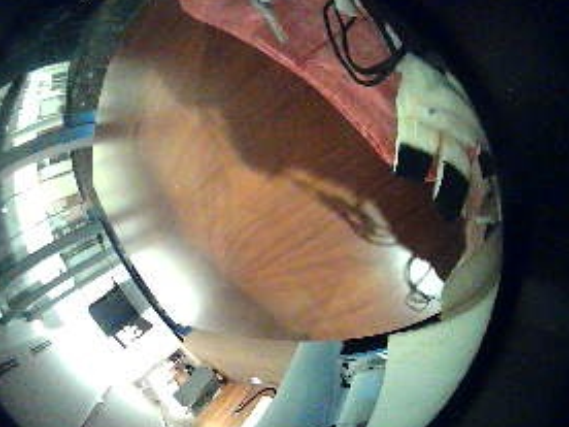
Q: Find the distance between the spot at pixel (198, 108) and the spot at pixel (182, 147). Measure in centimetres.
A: 4.3 cm
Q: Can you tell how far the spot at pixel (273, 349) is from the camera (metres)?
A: 1.544 m
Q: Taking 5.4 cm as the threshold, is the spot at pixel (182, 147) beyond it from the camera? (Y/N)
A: Y
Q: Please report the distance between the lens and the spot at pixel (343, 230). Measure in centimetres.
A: 11.3 cm
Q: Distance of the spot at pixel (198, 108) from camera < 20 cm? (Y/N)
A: Y
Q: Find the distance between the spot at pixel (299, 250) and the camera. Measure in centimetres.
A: 12.8 cm
